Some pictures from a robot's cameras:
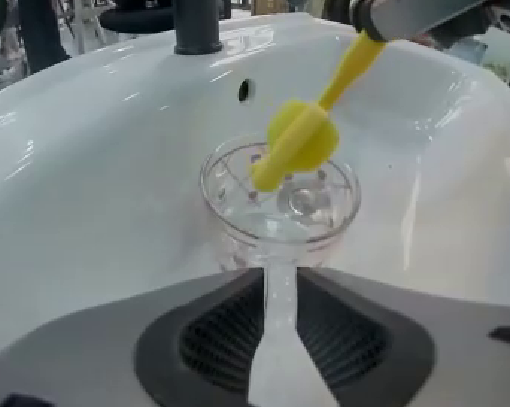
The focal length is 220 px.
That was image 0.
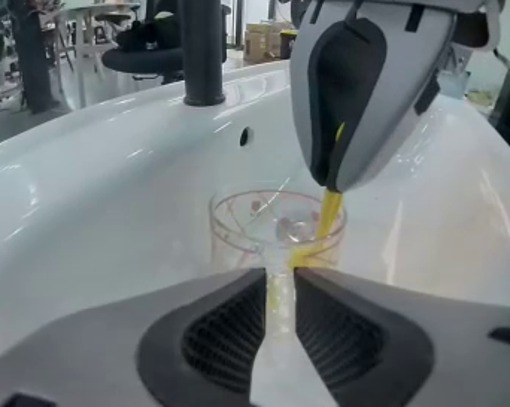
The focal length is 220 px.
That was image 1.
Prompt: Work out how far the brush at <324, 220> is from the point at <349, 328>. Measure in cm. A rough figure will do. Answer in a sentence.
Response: From the brush at <324, 220> to the point at <349, 328> it is 9 cm.

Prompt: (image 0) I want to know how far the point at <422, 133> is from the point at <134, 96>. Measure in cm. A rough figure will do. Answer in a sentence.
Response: As the crow flies, the point at <422, 133> to the point at <134, 96> is 36 cm.

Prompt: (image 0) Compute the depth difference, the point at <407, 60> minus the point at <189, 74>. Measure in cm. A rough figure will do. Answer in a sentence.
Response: Taking the point at <189, 74> as the reference, the point at <407, 60> is farther away by 11 cm.

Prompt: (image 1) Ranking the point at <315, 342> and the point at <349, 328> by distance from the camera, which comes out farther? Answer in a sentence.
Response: Of the point at <315, 342> and the point at <349, 328>, the one sitting further away is the point at <315, 342>.

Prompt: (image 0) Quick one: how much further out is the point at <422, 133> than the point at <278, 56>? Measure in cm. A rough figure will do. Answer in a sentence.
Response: From the viewpoint, the point at <422, 133> is farther than the point at <278, 56> by approximately 7 cm.

